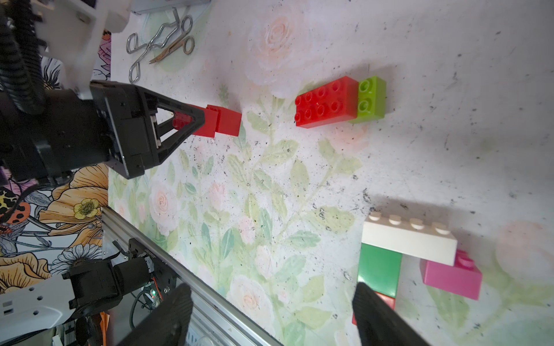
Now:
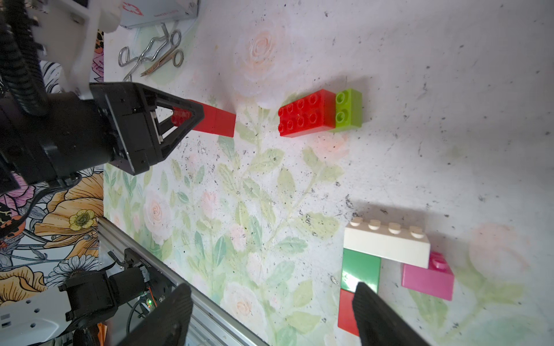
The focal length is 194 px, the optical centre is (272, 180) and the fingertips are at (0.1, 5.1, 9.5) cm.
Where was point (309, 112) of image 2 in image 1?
[331, 100]
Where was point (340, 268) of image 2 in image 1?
[357, 263]
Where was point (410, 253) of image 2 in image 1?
[434, 249]
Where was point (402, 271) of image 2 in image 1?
[424, 268]
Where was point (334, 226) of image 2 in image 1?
[349, 221]
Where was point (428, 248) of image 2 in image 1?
[455, 244]
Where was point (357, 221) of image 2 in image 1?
[377, 216]
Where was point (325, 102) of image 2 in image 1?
[347, 90]
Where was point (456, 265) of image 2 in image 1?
[481, 264]
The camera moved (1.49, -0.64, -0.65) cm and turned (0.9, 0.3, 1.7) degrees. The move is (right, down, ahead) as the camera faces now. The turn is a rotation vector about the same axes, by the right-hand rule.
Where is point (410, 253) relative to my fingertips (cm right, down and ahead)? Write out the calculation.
Match in image 1: (434, 249)
Lens distortion: small
Corrected for the turn = (434, 249) rotated by (-0.9, -0.3, -1.7) degrees = (435, 247)
Shift in x = 435 - 410 = 25 px
Pixels from centre = 435 - 272 = 163 px
Depth = (focal length * move right - pixels from centre * move ahead) / shift = (194 * 1.49 - 163 * (-0.65)) / 25 = (289.06 - (-105.95)) / 25 = 395.01 / 25 = 15.8 cm
Right of the camera: about 11.3 cm
Down from the camera: about 5.5 cm
From the fingertips = (right, down, depth) - fingertips = (11.3, 5.5, 15.8) - (0.1, 5.1, 9.5) = (11.2, 0.4, 6.3) cm
Would the fingertips close on that exact spot? no
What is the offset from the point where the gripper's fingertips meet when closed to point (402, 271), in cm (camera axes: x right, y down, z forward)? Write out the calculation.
Match in image 1: (424, 268)
Lens distortion: small
Corrected for the turn = (424, 268) rotated by (-0.9, -0.3, -1.7) degrees = (426, 267)
Shift in x = 426 - 402 = 24 px
Pixels from centre = 426 - 272 = 154 px
Depth = (focal length * move right - pixels from centre * move ahead) / shift = (194 * 1.49 - 154 * (-0.65)) / 24 = (289.06 - (-100.1)) / 24 = 389.16 / 24 = 16.2 cm
Right of the camera: about 11.0 cm
Down from the camera: about 7.1 cm
From the fingertips = (right, down, depth) - fingertips = (11.0, 7.1, 16.2) - (0.1, 5.1, 9.5) = (10.9, 2.0, 6.7) cm
Would the fingertips close on that exact spot? no
